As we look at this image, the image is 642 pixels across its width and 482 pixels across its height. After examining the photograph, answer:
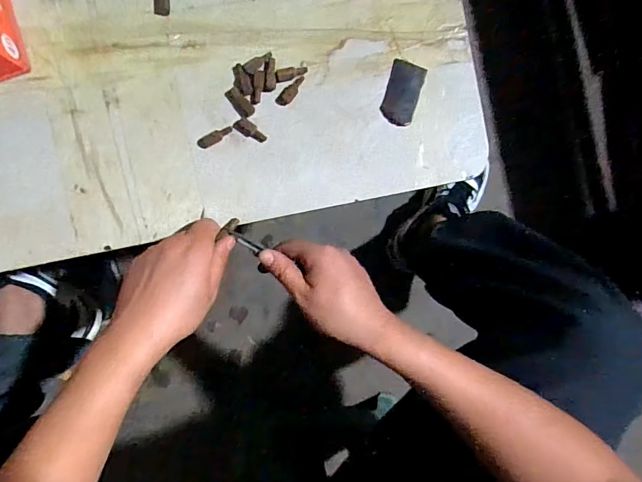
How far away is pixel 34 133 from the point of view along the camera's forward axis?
400 millimetres

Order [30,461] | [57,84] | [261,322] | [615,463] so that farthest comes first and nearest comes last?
[261,322] > [57,84] > [615,463] > [30,461]

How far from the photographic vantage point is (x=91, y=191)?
403mm

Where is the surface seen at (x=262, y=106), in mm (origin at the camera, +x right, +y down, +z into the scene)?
(-56, -129, 400)

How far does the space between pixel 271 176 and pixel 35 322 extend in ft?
1.312

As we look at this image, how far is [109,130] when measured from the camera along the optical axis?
40.1cm

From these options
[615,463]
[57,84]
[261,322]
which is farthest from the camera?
[261,322]

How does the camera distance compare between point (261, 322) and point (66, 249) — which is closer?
point (66, 249)

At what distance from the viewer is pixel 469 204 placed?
0.787 m

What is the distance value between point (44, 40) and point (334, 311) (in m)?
0.373

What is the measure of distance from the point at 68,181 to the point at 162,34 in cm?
16.7

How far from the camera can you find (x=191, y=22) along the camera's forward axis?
0.401 m

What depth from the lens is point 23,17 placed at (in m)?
0.398

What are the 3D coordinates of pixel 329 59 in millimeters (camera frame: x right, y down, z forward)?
(8, -174, 401)

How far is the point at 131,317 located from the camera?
320mm

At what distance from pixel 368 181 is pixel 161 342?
0.232 meters

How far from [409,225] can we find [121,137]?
0.528 m

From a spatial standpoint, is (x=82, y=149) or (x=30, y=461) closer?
(x=30, y=461)

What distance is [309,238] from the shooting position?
2.775 ft

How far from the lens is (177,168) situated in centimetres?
40.3

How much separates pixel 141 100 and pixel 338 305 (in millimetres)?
268

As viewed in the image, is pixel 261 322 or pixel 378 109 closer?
pixel 378 109

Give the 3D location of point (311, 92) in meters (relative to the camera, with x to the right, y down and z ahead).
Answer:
(-0.009, -0.142, 0.402)
